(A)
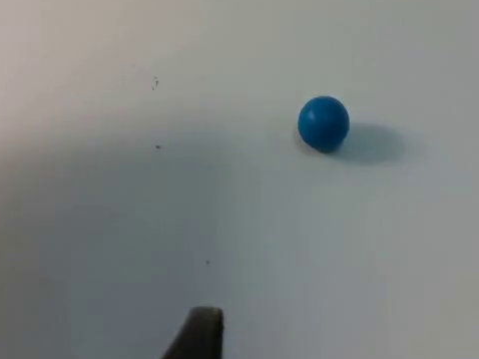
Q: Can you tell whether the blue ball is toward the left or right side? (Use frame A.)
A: right
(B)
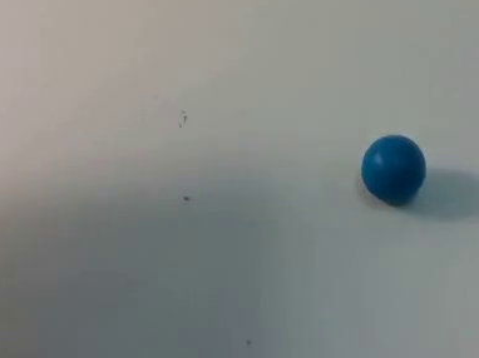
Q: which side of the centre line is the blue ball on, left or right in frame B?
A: right
